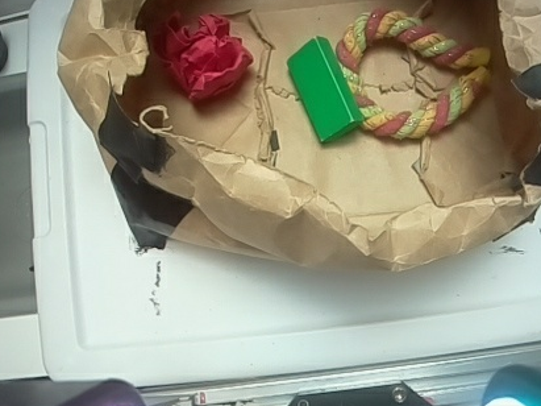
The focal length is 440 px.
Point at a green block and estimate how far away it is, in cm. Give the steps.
Location: (321, 88)
Edge pixels: (303, 44), (343, 135)
Size in the image = sqrt((343 - 303)^2 + (135 - 44)^2) = 99 px
Real size ≈ 6.3 cm
Distance = focal length * real size / size in the image = 440 * 6.3 / 99 = 28.0 cm
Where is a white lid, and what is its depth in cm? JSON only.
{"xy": [338, 314], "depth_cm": 27.5}
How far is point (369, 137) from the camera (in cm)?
28.5
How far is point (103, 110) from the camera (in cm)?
19.4
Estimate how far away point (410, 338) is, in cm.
27.3
